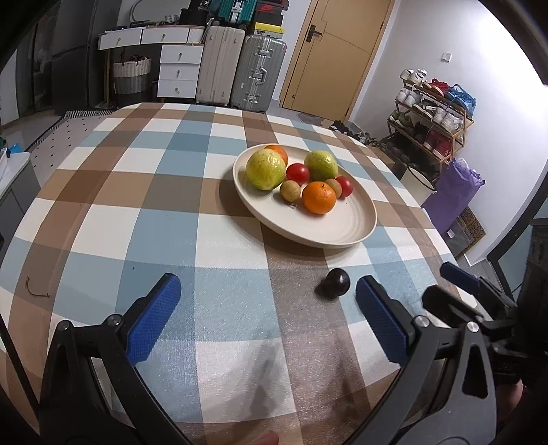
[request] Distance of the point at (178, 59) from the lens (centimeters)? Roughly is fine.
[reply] approx. 121 cm
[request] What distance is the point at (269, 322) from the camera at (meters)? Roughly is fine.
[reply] approx. 0.15 m
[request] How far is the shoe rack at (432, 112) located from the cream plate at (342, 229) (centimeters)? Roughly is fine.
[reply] approx. 151 cm
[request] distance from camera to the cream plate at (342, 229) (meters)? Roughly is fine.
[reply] approx. 0.25 m
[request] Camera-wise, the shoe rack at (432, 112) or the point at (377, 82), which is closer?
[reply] the shoe rack at (432, 112)
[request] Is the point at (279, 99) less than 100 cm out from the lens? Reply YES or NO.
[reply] NO
